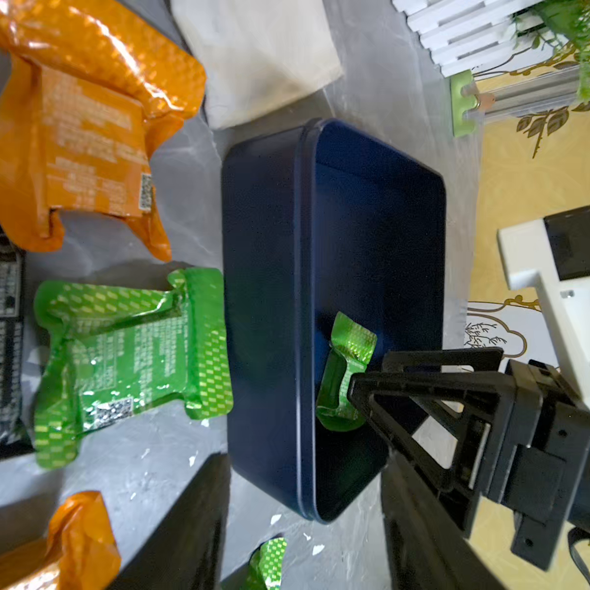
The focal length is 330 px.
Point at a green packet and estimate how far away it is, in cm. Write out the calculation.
Pixel: (135, 342)
Edges: (43, 375), (227, 358)
Apparent span = √((227 - 43)² + (375 - 358)²) = 185 px
Actual span ≈ 7.6 cm
Depth = focal length × actual span / apparent span = 330 × 7.6 / 185 = 13.6 cm
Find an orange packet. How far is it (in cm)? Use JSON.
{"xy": [103, 91], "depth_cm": 11.7}
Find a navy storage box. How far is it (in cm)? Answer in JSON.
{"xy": [332, 205], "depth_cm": 24.7}
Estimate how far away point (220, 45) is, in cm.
15.8
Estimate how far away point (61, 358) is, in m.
0.116
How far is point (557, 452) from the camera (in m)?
0.135
